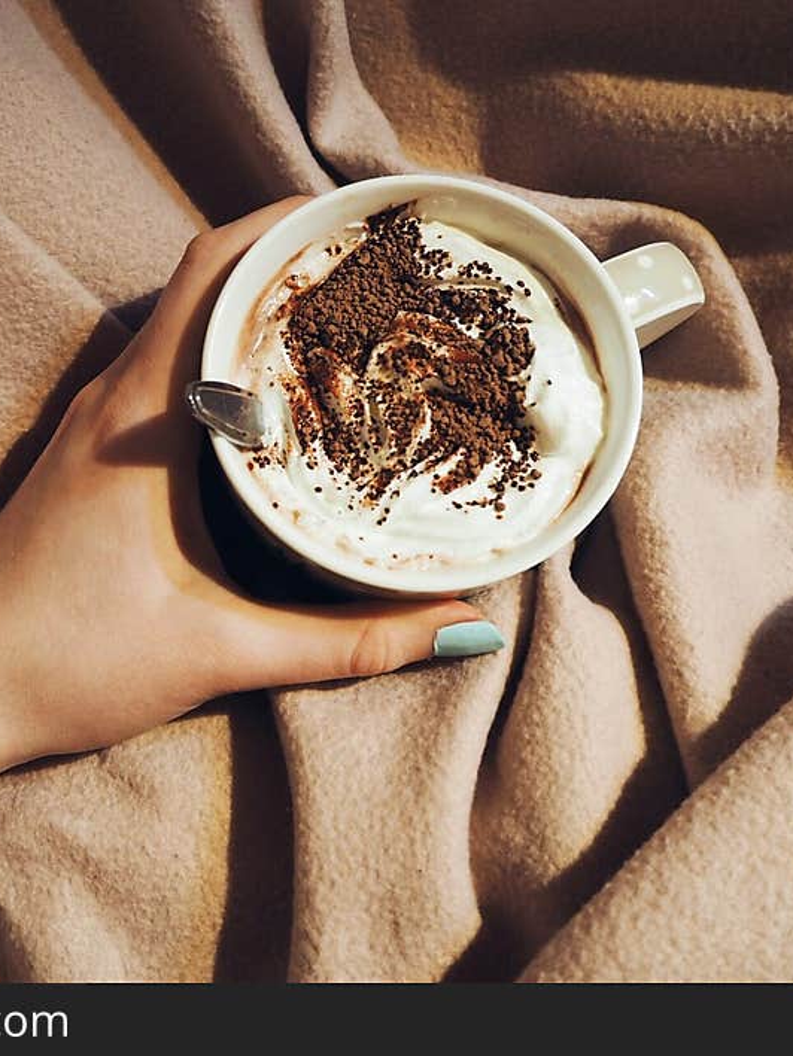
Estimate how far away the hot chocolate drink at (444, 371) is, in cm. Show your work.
Edges: (239, 382), (602, 382)
Real size ≈ 7.9 cm
Size in pixels = 602 - 239 = 363 px
Focal length ≈ 1360 px
Distance = focal length · real size / size in pixels = 1360 · 7.9 / 363 = 29.6 cm
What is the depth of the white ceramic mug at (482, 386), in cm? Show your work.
Edges: (213, 307), (701, 307)
Real size ≈ 10.7 cm
Size in pixels = 701 - 213 = 488 px
Distance = focal length · real size / size in pixels = 1360 · 10.7 / 488 = 29.8 cm
